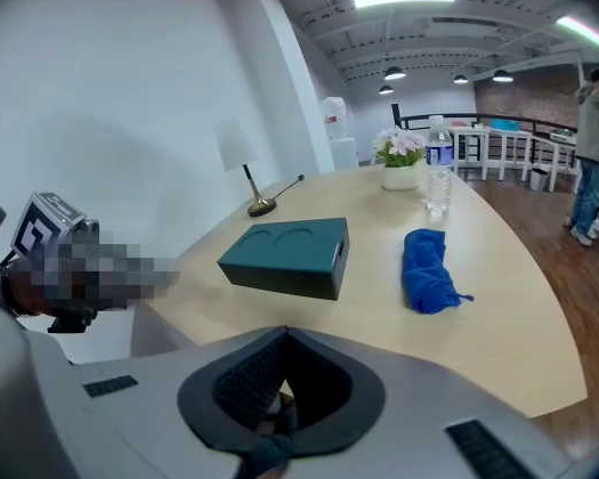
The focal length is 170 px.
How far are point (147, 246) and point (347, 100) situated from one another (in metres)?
6.10

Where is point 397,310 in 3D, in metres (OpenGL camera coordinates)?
(0.143, -0.103, -0.223)

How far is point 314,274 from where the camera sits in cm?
25.0

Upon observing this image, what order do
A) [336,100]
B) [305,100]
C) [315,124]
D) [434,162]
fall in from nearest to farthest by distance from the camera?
[434,162] → [305,100] → [315,124] → [336,100]

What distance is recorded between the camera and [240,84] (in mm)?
855

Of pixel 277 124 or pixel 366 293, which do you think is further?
pixel 277 124

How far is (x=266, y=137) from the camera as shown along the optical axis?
3.640ft

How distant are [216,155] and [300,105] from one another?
751mm

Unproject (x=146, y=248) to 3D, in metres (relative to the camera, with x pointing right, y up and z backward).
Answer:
(-0.550, -0.031, -0.492)

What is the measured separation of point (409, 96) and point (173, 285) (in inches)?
263.61

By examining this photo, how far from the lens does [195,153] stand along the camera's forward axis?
0.66m

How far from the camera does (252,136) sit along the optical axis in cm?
98.8

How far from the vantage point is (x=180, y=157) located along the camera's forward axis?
599mm

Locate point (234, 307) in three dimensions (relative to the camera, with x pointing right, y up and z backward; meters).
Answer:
(-0.128, -0.135, -0.314)

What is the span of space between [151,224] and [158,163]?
240mm

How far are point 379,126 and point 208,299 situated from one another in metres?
6.05

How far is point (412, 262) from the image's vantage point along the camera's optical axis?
0.807 feet

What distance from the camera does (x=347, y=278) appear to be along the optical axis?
0.30m

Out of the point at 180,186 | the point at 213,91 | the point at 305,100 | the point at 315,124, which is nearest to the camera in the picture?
the point at 180,186

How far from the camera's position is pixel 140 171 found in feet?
1.51

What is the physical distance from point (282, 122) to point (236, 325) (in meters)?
1.36

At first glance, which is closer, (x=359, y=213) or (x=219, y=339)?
(x=219, y=339)
